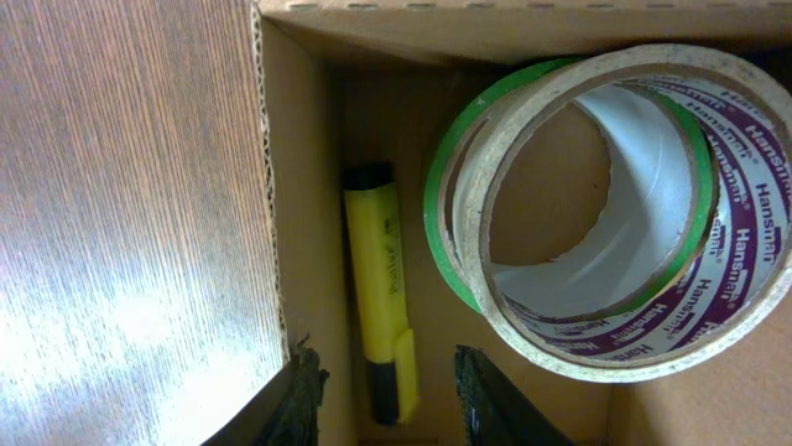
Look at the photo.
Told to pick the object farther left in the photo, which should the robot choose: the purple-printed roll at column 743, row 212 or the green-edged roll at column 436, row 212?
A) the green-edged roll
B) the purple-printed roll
A)
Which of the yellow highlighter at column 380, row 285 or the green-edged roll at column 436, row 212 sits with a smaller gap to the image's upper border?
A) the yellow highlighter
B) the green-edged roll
B)
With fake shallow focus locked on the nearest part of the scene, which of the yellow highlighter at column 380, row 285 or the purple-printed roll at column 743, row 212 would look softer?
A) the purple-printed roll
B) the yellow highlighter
B)
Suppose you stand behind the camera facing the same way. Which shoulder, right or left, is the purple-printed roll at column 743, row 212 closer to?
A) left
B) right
B)
